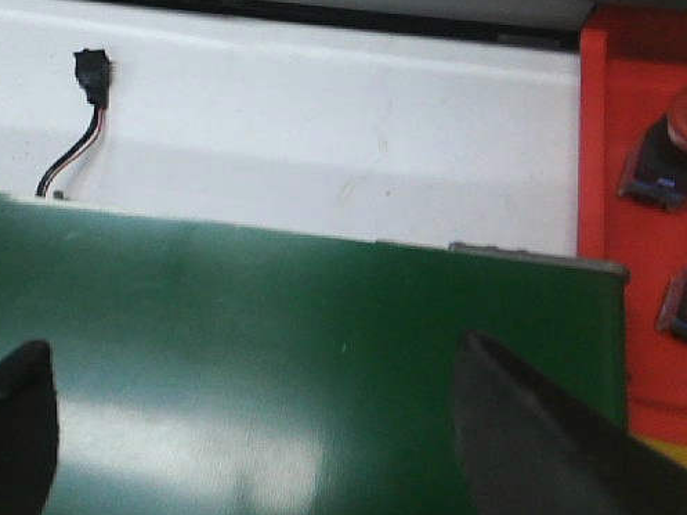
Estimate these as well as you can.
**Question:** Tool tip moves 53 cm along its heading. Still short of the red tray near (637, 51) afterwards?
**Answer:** no

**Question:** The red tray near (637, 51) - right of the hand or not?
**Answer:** yes

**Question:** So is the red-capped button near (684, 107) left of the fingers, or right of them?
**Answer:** right

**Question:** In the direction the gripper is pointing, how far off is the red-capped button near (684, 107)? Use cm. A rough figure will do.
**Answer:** 22 cm

